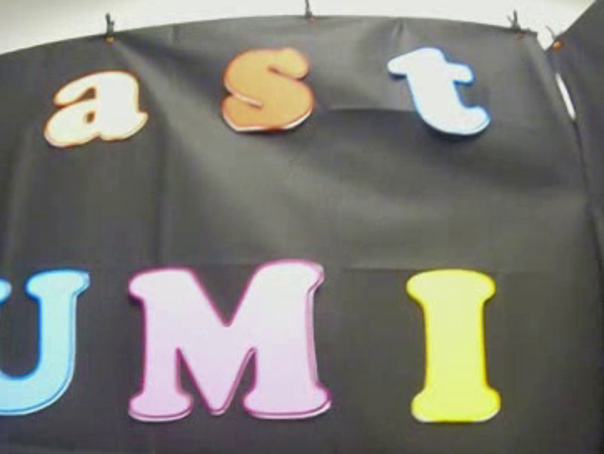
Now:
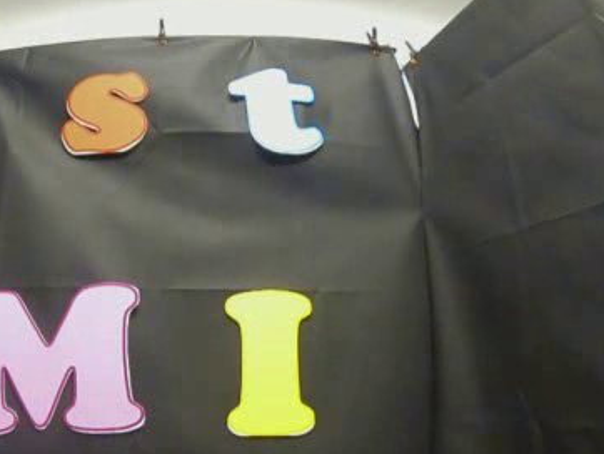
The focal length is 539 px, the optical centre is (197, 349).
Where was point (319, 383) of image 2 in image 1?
[503, 366]
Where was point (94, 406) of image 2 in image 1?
[275, 390]
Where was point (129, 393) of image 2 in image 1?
[313, 375]
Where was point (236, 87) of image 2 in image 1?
[395, 66]
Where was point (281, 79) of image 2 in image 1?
[438, 58]
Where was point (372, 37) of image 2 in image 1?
[514, 21]
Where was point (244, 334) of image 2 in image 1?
[428, 315]
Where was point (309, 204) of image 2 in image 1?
[482, 184]
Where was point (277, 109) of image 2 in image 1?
[439, 88]
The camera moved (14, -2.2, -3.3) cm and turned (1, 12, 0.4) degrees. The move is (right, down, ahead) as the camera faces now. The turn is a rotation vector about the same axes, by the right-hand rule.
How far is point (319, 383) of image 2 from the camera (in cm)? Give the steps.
Same point in image 1: (503, 366)
Lens distortion: too large to triangulate
Estimated depth ≈ 102.5 cm
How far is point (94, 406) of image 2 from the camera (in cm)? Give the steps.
Same point in image 1: (275, 390)
Lens distortion: too large to triangulate
Estimated depth ≈ 100.7 cm
